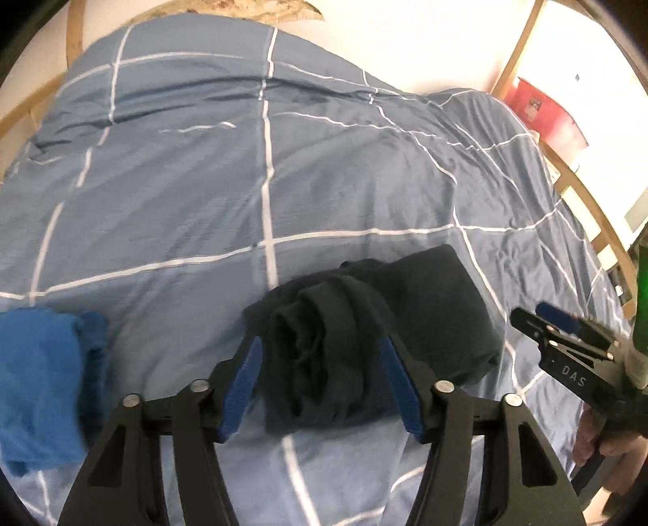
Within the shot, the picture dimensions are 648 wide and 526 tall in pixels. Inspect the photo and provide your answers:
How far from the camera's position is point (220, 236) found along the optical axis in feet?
0.776

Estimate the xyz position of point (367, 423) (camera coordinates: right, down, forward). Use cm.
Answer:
(4.0, 12.5, 18.3)

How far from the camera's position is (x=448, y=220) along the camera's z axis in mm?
345

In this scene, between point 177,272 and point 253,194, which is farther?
point 253,194

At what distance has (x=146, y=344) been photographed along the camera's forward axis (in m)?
0.180

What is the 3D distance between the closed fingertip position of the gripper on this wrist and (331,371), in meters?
0.049

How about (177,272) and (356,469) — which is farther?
(177,272)

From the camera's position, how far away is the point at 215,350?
19.3 cm

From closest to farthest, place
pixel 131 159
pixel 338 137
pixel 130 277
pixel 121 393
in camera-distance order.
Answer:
pixel 121 393 < pixel 130 277 < pixel 131 159 < pixel 338 137

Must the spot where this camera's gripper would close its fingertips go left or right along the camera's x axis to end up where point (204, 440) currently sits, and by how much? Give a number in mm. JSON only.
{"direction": "left", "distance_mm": 31}

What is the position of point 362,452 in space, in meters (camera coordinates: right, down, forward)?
(0.036, 0.155, 0.175)

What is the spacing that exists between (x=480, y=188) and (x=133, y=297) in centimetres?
62.5

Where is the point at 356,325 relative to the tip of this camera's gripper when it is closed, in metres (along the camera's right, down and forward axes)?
(0.027, 0.003, 0.056)

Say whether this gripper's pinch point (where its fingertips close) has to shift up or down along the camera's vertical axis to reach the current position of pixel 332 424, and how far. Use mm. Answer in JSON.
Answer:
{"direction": "down", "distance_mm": 92}

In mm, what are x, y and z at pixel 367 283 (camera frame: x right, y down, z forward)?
(44, 7, 235)

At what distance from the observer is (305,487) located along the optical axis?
15.0 centimetres

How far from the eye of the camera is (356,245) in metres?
0.275

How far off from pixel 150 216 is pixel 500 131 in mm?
1001

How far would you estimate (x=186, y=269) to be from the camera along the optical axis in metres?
0.217

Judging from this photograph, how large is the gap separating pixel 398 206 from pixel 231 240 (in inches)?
8.90

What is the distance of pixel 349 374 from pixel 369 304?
0.186 ft

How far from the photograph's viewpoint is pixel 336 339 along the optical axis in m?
0.176

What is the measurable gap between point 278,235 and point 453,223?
282 millimetres

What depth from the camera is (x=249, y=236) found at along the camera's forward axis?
24.3 cm

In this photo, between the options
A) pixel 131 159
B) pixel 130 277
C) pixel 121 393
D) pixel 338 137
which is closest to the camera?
pixel 121 393

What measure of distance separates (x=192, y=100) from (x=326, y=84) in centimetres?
32.2

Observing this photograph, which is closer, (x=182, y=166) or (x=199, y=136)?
(x=182, y=166)
